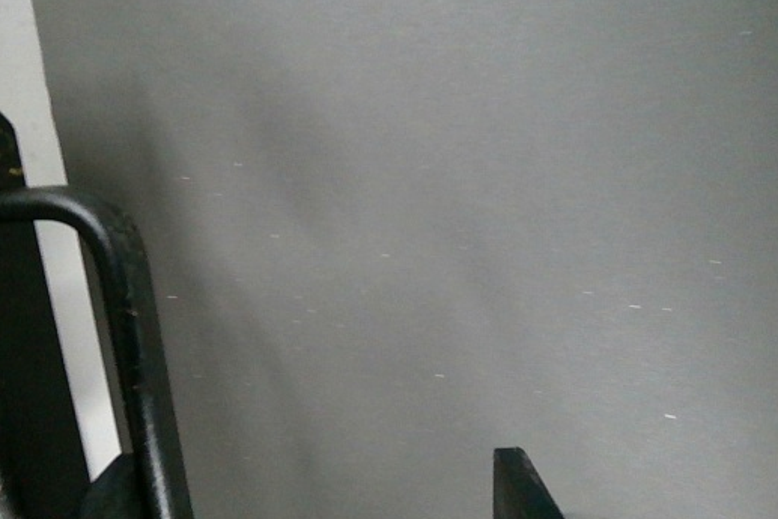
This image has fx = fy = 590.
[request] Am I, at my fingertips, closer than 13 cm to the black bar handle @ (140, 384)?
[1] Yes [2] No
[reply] 1
